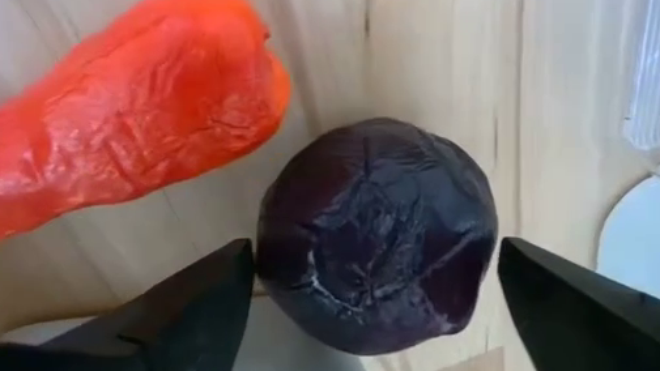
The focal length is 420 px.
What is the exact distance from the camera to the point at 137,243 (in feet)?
0.43

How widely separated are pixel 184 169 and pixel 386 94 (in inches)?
2.64

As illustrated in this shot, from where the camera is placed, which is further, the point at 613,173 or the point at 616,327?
the point at 613,173

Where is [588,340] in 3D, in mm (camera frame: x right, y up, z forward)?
(45, -27, 72)

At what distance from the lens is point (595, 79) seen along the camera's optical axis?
0.15 meters

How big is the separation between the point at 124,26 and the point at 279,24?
0.05 meters

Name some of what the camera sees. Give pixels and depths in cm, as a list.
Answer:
- dark purple vegetable [379,233]: 9.3 cm
- orange-red pepper [84,119]: 8.2 cm

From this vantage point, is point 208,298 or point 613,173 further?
point 613,173

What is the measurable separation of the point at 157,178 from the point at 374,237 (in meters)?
0.05

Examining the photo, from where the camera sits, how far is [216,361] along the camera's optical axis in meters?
0.08

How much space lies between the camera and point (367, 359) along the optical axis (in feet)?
0.61

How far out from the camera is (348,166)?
3.75 inches

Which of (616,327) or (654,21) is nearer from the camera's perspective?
(616,327)

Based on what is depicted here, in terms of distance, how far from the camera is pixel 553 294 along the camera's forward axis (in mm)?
82

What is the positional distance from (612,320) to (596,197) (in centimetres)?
12.7

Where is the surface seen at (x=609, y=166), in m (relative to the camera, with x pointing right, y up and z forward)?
(0.113, 0.008, 0.168)

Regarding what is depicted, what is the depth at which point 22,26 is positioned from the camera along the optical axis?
0.328 feet

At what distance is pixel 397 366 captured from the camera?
0.637ft
